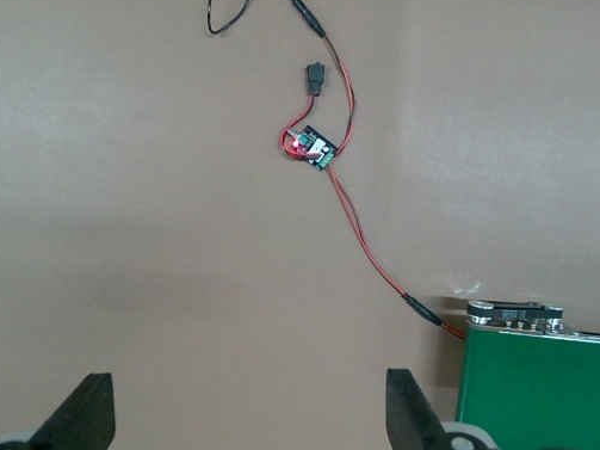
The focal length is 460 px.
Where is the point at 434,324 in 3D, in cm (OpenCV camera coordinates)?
(17.1, 12.5, 59.9)

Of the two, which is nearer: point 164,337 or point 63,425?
point 63,425

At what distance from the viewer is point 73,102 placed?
0.56m

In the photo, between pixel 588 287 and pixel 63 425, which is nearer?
pixel 63 425

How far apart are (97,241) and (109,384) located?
0.47 m

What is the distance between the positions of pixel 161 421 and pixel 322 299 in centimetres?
26.5

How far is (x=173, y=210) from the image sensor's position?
0.58 m

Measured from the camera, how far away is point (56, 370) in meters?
0.59

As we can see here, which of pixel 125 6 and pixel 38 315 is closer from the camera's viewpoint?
pixel 125 6

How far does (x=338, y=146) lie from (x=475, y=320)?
0.26m

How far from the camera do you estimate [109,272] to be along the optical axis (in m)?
0.58

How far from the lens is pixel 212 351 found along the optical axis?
0.60 meters

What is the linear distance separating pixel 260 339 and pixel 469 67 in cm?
42.9

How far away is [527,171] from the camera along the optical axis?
1.912 feet

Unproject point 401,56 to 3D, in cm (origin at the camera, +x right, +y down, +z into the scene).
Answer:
(12.4, -20.7, 56.4)

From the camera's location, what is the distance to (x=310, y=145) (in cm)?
56.2

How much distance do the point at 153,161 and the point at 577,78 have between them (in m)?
0.54

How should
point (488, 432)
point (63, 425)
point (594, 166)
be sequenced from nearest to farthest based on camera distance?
point (63, 425)
point (488, 432)
point (594, 166)

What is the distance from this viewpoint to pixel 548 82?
572 millimetres

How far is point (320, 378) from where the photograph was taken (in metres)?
0.60

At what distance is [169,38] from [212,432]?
50.5cm

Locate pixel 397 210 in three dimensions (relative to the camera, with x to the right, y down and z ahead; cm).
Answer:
(12.2, -1.8, 58.4)

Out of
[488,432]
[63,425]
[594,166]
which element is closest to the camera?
[63,425]
